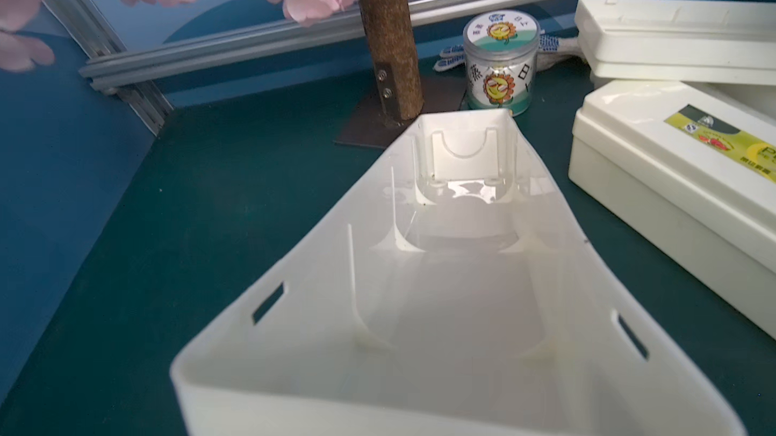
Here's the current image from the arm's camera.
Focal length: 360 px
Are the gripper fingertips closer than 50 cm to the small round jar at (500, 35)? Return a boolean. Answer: true
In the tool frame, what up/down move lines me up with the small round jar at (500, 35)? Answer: 3.9 cm up
